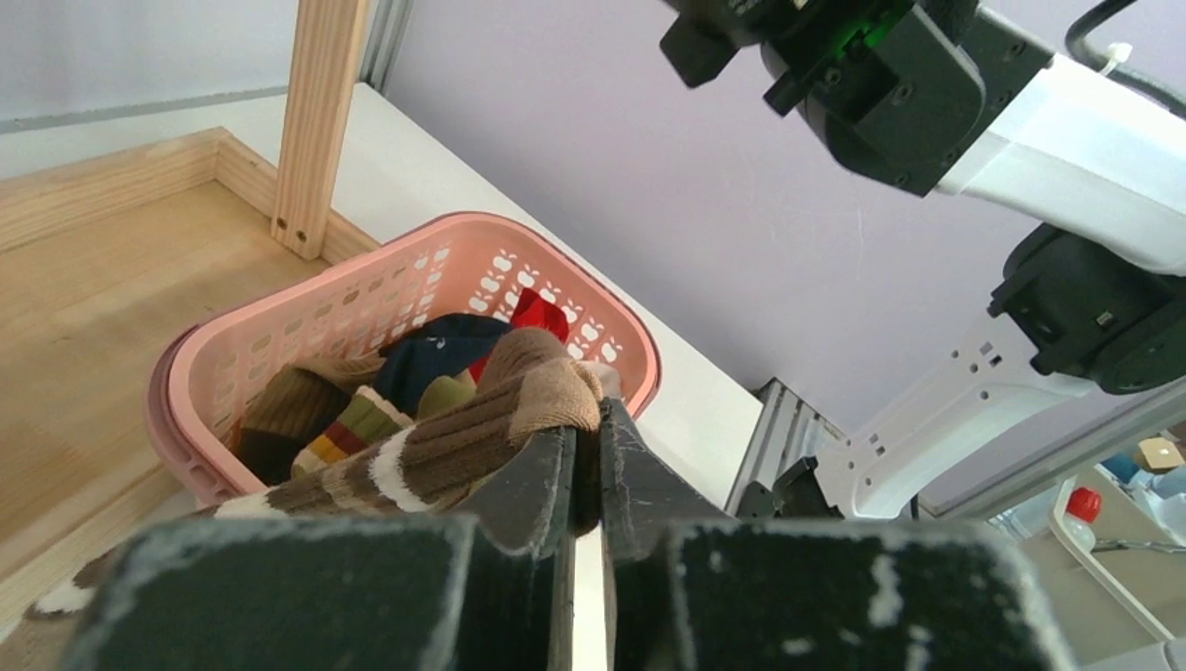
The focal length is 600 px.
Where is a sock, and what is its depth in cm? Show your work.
Location: (368, 422)
Opposite edges: (296, 457), (389, 403)
Size in pixels = √((389 - 296)² + (457 - 403)²) = 108 px
Physical size ≈ 5.3 cm
Distance = focal length × physical size / size in pixels = 600 × 5.3 / 108 = 29.4 cm
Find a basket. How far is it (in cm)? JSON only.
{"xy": [459, 266], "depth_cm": 47.2}
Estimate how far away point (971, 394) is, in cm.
39.0
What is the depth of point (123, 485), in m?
0.33
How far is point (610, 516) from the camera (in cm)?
7.7
